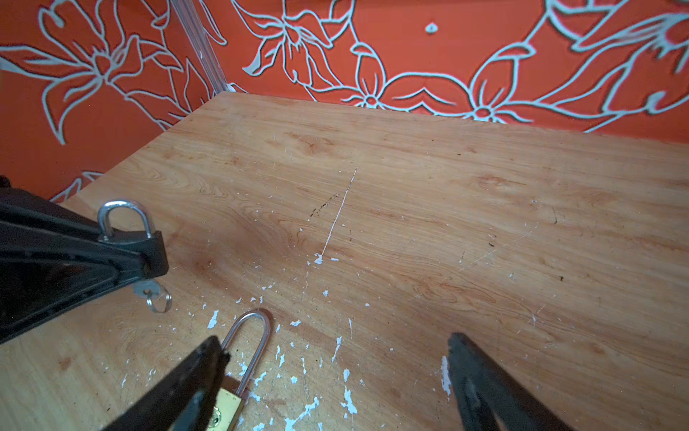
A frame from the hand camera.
- How far would the fingers have to move in a straight line to touch the padlock at (228, 407)?
- 7.7in
